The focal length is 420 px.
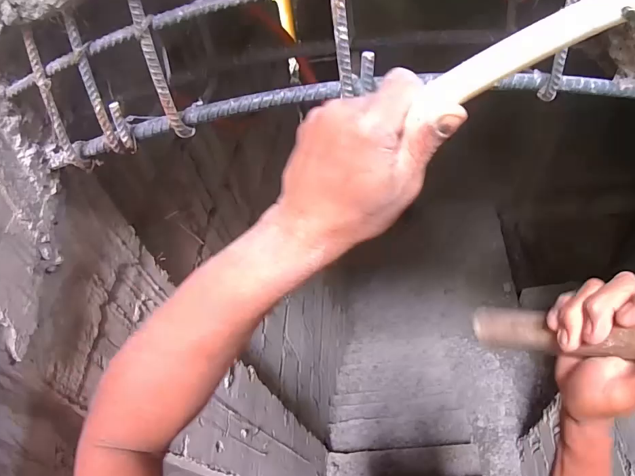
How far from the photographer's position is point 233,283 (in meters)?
0.276

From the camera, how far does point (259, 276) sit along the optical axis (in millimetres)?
270

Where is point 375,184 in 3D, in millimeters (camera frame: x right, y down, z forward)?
(34, -33, 248)

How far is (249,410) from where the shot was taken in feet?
3.170

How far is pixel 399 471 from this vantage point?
4.965 ft

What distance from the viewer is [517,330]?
316mm

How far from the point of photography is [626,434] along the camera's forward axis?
0.898m

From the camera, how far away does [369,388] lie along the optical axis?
2319 millimetres

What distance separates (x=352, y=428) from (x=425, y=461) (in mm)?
459

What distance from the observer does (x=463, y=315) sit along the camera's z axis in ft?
9.268

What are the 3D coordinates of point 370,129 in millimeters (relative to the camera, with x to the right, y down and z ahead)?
(29, -64, 237)

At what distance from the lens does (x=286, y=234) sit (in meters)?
0.271

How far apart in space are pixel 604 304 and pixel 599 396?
6.0 centimetres

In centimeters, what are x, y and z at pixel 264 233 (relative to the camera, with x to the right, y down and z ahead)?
(-3.6, -0.3, 28.0)
